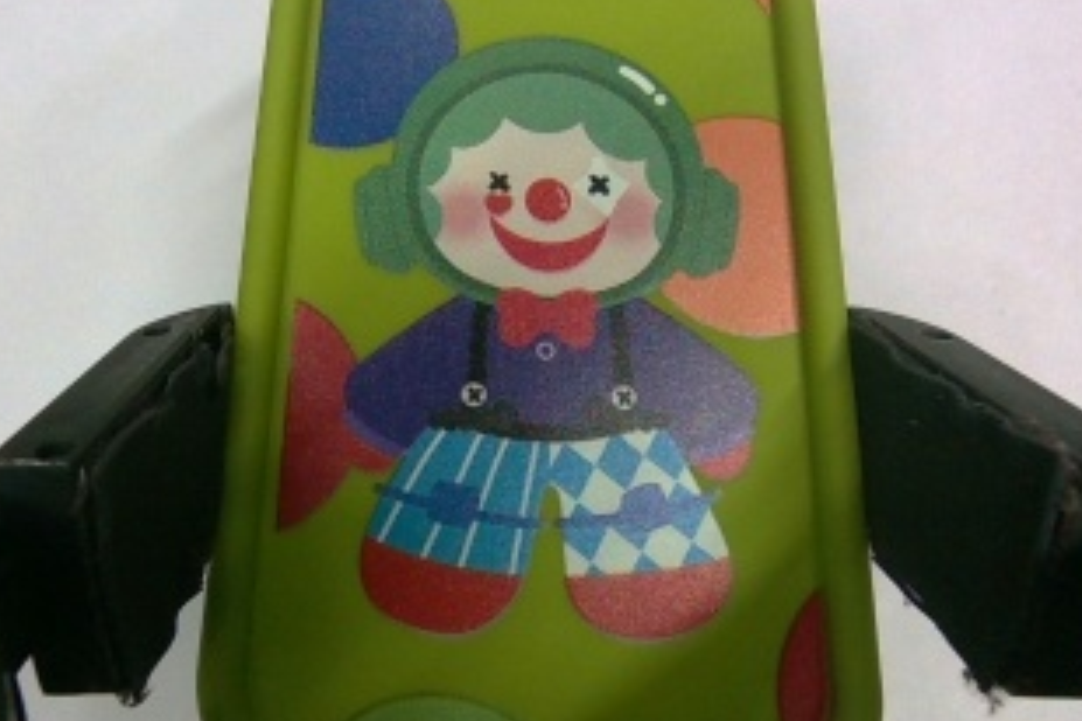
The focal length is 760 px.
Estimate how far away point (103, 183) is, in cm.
18.8
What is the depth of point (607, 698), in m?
0.076
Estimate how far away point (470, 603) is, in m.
0.079
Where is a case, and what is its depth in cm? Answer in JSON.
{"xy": [541, 558], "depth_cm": 8.0}
